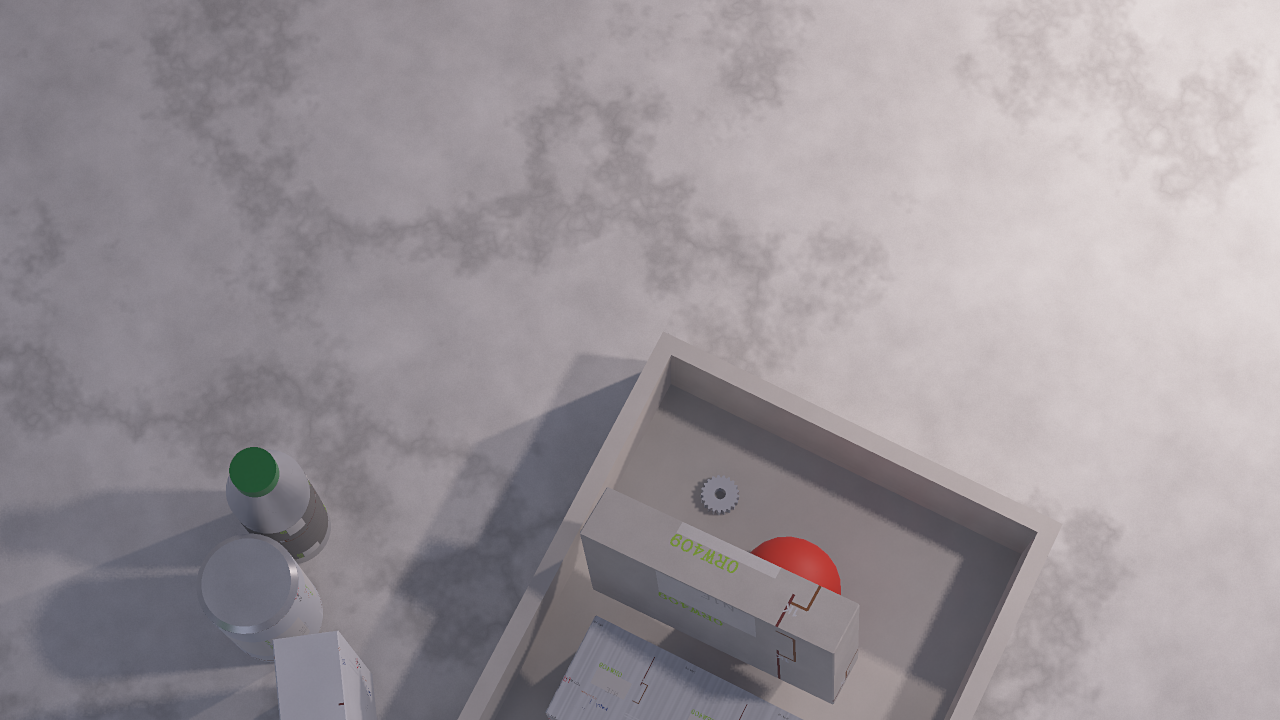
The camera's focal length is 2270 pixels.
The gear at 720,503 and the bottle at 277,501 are 0.32 m apart.
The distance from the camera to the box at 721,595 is 1.42 m.
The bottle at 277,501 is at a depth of 1.47 m.
